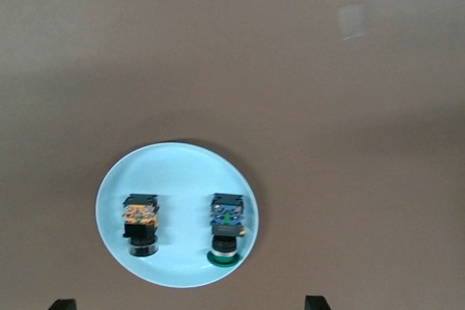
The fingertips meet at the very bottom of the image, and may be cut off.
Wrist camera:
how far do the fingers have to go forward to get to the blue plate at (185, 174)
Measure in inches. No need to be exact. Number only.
11
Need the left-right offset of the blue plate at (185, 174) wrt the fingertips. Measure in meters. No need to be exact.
left: 0.03
